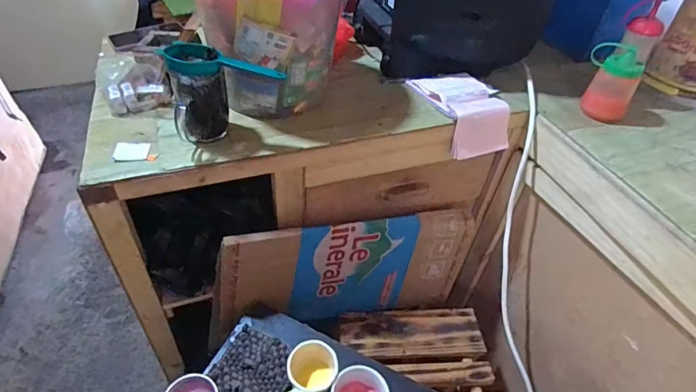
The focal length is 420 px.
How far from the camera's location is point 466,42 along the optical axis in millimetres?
815

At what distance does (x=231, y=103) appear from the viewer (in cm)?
71.4

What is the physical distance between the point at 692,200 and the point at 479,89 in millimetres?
366

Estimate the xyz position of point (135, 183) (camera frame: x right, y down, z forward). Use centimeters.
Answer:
(-32.0, -1.9, 61.3)

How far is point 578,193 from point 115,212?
2.523ft

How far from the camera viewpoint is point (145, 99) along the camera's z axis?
2.336 feet

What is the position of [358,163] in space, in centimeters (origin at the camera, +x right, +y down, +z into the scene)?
(1.7, -5.9, 74.4)

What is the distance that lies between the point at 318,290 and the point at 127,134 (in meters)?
0.459

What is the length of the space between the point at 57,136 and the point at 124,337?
139.7 cm

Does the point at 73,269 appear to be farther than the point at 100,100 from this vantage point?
Yes

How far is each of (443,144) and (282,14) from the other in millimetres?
363

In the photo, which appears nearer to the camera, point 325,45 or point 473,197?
point 325,45

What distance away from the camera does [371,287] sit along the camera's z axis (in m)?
0.908

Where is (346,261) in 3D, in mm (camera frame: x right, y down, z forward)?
(-5, 127, 833)

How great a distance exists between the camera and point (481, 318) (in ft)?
3.570

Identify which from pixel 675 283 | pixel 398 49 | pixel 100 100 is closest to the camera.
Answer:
pixel 675 283

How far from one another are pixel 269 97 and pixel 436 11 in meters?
0.350

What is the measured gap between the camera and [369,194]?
0.816 metres

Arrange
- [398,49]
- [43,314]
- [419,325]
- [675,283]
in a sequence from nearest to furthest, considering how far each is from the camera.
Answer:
1. [675,283]
2. [398,49]
3. [419,325]
4. [43,314]

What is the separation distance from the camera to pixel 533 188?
84.8 cm

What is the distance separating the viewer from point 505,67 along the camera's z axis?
910 millimetres

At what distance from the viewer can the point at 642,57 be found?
76.4 centimetres

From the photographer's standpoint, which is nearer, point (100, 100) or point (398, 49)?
point (100, 100)
